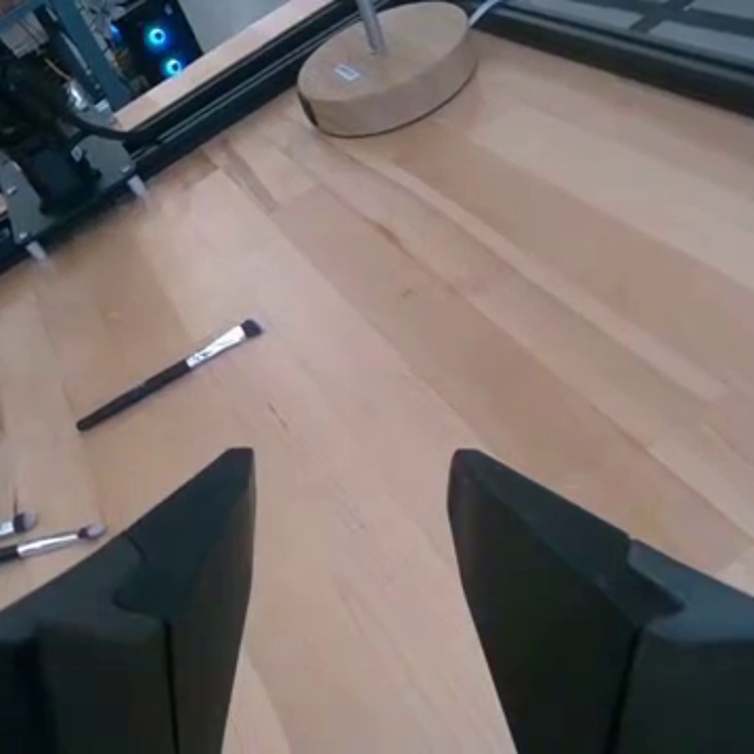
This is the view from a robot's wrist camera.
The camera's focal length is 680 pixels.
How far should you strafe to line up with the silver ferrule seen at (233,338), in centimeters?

4.9 left

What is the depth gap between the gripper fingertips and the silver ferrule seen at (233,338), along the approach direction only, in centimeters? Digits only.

31.8

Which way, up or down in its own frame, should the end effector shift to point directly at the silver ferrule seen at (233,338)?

down

